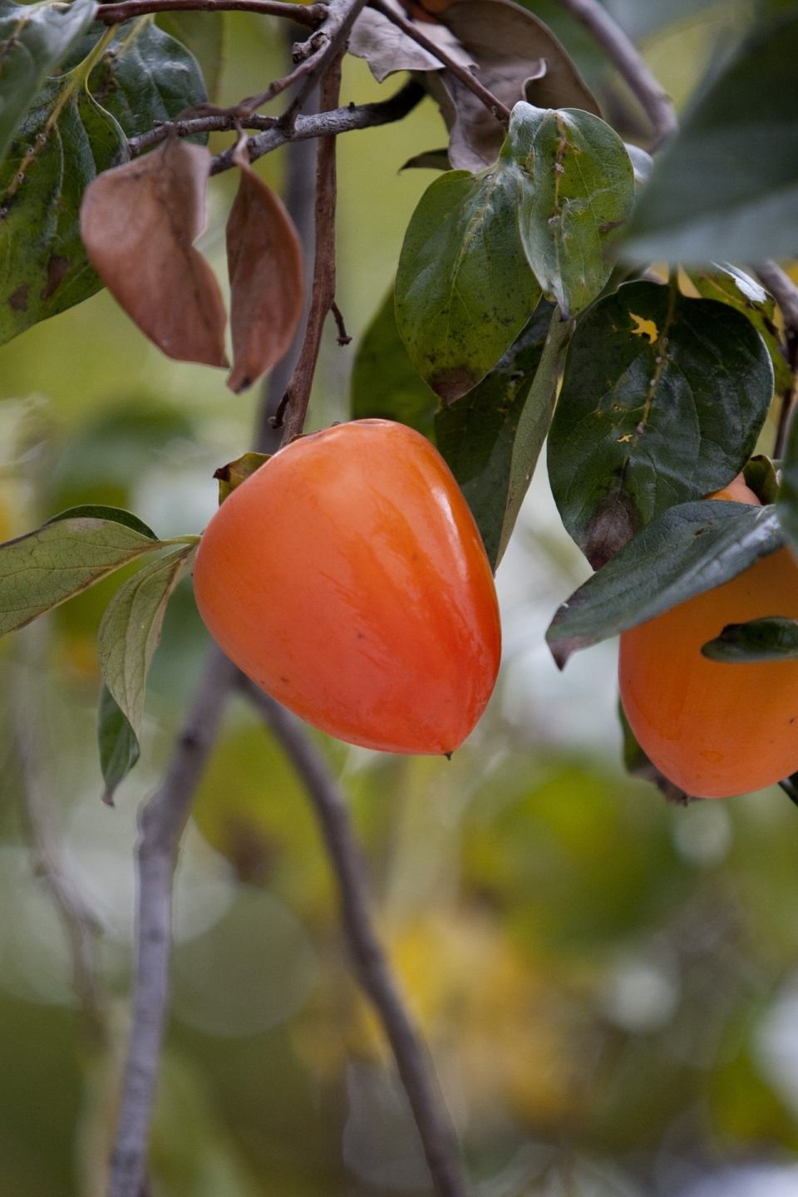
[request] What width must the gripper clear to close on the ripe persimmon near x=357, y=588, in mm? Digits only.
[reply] 76
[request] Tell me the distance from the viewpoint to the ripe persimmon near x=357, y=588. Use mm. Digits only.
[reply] 357
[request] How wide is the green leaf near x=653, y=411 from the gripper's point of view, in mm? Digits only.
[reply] 49
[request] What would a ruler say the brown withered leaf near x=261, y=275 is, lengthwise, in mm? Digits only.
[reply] 49
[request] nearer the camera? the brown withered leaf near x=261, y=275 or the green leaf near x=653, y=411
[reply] brown withered leaf
